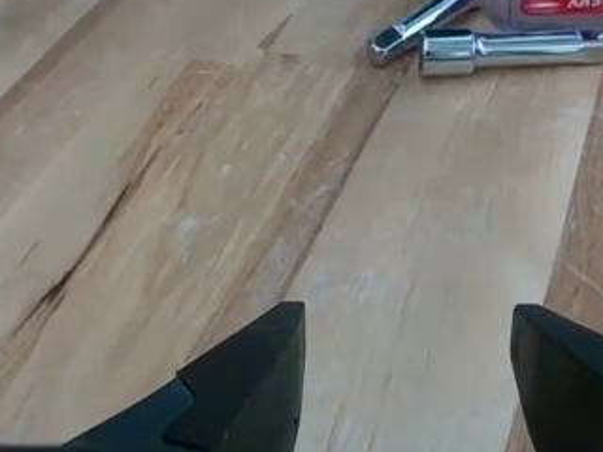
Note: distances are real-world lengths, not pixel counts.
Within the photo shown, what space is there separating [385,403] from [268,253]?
0.06m

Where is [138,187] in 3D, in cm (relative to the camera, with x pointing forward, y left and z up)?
(21.4, 5.5, 1.3)

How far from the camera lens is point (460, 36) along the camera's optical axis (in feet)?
0.71

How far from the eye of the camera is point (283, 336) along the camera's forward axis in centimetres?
9.0

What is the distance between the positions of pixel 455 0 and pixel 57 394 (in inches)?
7.58

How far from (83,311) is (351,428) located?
0.09 metres

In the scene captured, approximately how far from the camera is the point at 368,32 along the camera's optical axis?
0.807ft

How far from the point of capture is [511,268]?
0.569 feet

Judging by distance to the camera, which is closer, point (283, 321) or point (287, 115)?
point (283, 321)

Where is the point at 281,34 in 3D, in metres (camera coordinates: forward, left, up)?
(0.253, 0.008, 0.079)

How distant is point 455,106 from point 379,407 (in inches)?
4.43

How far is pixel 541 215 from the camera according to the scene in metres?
0.18

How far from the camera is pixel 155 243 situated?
0.20m

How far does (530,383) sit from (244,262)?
0.11 metres

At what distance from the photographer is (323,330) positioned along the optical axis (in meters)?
0.17

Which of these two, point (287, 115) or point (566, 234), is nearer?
point (566, 234)

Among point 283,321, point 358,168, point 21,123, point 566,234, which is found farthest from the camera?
point 21,123

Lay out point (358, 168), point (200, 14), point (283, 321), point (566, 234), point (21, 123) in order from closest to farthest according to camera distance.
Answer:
point (283, 321)
point (566, 234)
point (358, 168)
point (21, 123)
point (200, 14)

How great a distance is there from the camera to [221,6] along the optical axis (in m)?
0.27

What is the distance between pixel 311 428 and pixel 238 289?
0.158 ft

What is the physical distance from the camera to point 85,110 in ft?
0.80

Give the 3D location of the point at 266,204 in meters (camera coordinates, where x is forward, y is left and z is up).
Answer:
(0.202, 0.011, 0.007)

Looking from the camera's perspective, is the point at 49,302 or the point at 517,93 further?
the point at 517,93
